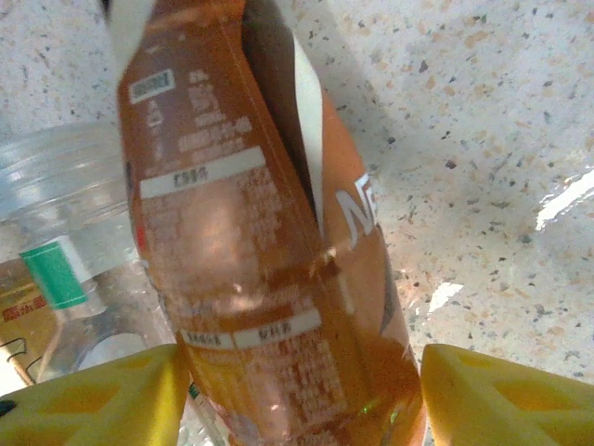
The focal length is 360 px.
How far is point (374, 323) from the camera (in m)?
0.074
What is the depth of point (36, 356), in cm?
13.2
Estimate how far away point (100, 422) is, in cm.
5.7
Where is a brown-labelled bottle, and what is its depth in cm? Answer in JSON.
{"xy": [260, 233], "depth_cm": 6.5}
